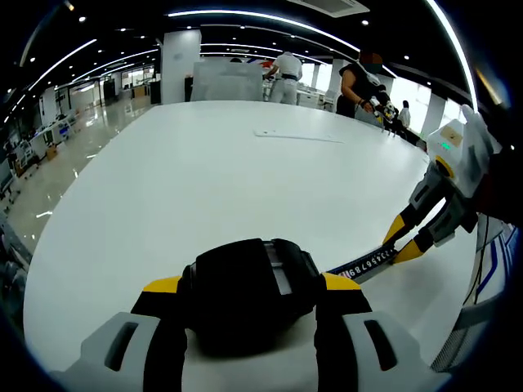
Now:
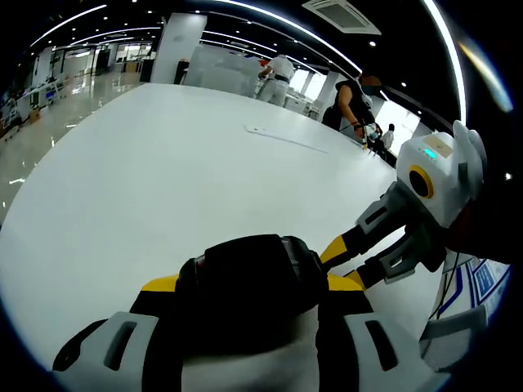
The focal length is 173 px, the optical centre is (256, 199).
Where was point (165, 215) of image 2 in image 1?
[181, 227]
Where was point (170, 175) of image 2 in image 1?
[184, 190]
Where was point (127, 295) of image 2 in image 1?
hidden
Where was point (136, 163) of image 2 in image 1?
[152, 184]
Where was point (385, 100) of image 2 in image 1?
[393, 77]
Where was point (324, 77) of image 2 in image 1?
[330, 67]
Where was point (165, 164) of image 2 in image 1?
[179, 180]
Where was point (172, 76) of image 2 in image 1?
[181, 93]
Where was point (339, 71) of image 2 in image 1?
[342, 57]
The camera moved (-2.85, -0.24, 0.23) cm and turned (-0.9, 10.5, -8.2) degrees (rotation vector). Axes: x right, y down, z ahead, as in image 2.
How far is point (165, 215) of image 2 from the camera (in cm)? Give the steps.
In image 1: (181, 227)
Lens distortion: too large to triangulate
Depth by eye ≈ 17.1 cm
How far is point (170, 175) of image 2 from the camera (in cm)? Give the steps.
In image 1: (184, 190)
Lens distortion: too large to triangulate
Depth by eye ≈ 21.8 cm
